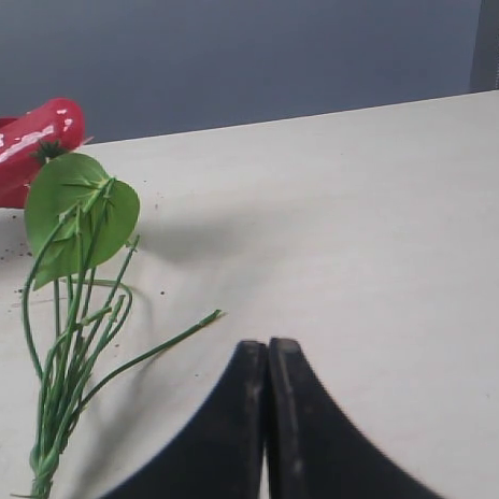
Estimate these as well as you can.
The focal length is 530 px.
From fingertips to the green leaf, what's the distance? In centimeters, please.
29.4 cm
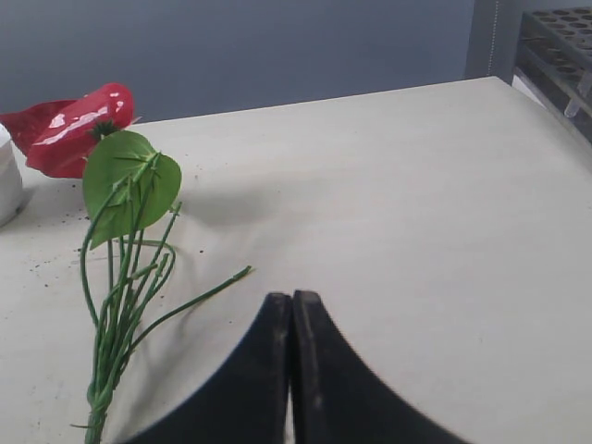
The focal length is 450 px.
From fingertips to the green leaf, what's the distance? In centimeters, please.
29.1 cm
